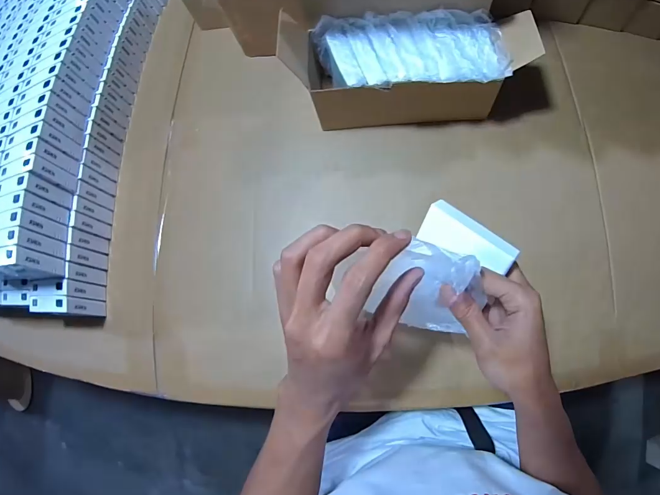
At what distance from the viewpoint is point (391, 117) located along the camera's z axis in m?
0.456

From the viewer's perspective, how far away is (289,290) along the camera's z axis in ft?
0.829

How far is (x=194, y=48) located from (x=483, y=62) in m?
0.457

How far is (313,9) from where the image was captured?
0.364 meters

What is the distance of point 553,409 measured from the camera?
10.61 inches

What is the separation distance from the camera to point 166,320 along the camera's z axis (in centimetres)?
46.8

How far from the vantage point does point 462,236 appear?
0.304 m

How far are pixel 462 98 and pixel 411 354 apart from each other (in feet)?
1.038

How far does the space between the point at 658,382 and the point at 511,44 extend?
4.425ft

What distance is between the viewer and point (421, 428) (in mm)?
436

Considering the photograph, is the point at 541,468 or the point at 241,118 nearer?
the point at 541,468

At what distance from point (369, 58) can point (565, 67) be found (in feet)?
1.047

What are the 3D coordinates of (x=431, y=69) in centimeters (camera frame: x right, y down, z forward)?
(10.6, -19.1, 37.0)

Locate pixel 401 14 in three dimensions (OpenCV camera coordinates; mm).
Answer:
(75, -262, 369)

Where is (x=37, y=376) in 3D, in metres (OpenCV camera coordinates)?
(-1.366, 0.606, 1.308)

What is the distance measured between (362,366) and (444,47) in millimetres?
340

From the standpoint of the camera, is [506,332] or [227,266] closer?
[506,332]

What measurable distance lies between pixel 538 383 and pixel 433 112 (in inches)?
13.33

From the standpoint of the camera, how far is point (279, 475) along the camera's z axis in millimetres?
312

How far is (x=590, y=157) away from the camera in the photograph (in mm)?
420
